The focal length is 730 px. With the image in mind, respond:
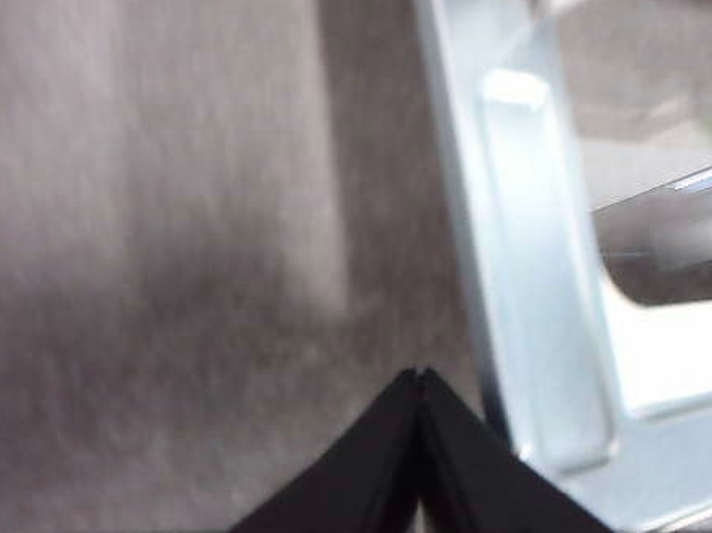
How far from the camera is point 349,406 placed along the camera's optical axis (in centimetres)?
16.0

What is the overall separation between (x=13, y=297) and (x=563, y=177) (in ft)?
0.326

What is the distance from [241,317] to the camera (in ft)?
0.496

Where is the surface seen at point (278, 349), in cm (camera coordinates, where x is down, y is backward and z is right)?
(1.7, -15.4, -1.6)

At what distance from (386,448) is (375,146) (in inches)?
3.61

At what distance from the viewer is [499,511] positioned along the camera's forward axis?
82 millimetres

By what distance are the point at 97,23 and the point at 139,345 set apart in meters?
0.064

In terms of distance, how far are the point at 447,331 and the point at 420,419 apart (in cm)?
6.6

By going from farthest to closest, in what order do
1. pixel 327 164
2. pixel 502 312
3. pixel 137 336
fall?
pixel 327 164 > pixel 137 336 > pixel 502 312

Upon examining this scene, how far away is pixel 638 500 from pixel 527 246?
1.93 inches

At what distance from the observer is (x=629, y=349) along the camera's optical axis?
5.36 inches

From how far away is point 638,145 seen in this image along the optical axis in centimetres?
22.6

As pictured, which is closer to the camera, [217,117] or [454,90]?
[454,90]

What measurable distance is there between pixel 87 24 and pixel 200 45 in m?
0.022

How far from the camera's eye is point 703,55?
0.253 meters

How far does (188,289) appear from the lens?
0.147 m

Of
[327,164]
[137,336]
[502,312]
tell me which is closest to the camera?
[502,312]

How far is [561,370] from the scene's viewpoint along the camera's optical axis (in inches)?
4.88

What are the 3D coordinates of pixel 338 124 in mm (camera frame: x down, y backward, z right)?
(-33, -170, -4)

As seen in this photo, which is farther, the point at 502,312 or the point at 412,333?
the point at 412,333

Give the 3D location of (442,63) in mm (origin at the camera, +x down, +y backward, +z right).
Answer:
(-35, -124, 15)

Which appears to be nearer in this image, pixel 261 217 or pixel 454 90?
pixel 454 90

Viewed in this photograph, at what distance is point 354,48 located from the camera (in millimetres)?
176
